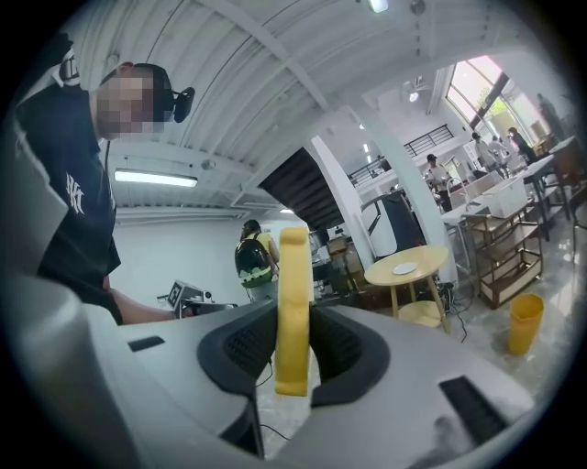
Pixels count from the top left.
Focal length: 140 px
[request] Which is farther out, the round wooden table at (417, 259) or the spot at (328, 232)?
[reply] Comparing the round wooden table at (417, 259) with the spot at (328, 232), the object at greater depth is the spot at (328, 232).
[request] Find the distance between the spot at (228, 164) and the camera. In metres, please.
[reply] The estimated depth of the spot at (228, 164) from the camera is 2.00 m.
[request] Depth to the spot at (421, 230), please. In metres, please.
[reply] The photo places the spot at (421, 230) at a depth of 1.43 m.
[request] For this photo, is the spot at (271, 149) or the backpack at (249, 261) closer to the camera?
[reply] Out of the spot at (271, 149) and the backpack at (249, 261), closest to the camera is the backpack at (249, 261).
[request] What's the difference between how far the spot at (351, 136) is and how far the spot at (359, 278) is from the camera, in metres?
[reply] The depth offset of the spot at (351, 136) relative to the spot at (359, 278) is 3.56 m.
